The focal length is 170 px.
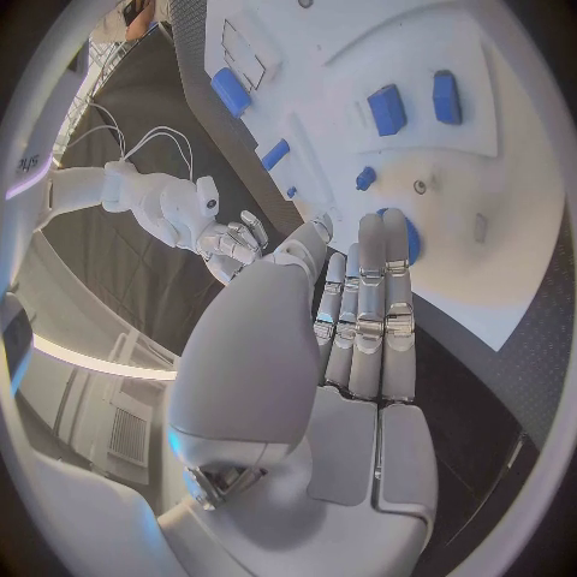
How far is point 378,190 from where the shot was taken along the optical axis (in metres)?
0.14

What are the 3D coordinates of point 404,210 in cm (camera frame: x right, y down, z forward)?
(10.8, -6.0, 12.7)

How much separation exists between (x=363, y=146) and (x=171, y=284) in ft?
4.03

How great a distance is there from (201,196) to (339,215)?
22.5 cm

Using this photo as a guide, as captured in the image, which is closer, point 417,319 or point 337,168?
point 337,168

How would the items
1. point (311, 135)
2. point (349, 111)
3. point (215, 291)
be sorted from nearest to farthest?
point (349, 111)
point (311, 135)
point (215, 291)

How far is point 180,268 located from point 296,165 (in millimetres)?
1059

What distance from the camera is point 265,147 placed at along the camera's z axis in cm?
23.9

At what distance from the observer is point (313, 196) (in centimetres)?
25.3

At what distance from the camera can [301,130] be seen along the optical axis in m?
0.15

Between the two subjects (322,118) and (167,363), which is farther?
(167,363)

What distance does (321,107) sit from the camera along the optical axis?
111 mm

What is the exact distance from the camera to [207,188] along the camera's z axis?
0.758 feet

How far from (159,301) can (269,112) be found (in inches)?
47.86

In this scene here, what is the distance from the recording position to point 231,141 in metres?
0.37

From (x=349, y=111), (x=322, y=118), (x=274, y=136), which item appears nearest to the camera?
(x=349, y=111)

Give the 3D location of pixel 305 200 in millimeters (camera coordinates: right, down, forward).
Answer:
(26, -132, 284)

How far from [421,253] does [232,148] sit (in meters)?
0.52

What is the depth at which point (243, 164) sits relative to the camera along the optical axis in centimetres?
43.8

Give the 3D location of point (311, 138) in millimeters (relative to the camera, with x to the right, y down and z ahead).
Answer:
(23, -135, 152)

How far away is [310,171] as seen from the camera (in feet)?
0.64

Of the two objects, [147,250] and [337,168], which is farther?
[147,250]

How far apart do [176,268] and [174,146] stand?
0.63m
